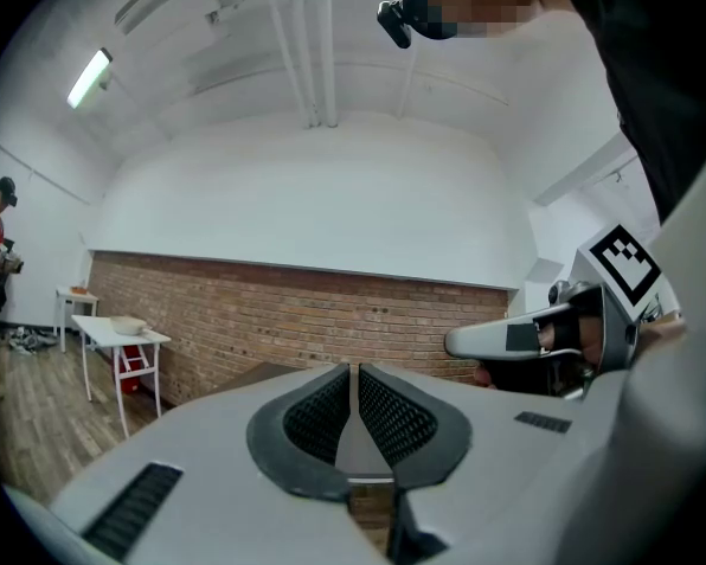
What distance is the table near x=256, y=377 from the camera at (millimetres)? Around 837 mm
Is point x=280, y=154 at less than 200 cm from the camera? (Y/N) Y
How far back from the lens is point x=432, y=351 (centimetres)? Around 113.0 cm
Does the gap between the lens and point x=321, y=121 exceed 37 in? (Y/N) Y
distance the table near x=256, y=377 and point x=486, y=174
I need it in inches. Around 91.7 in
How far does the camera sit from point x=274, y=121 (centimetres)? Around 136.9 cm
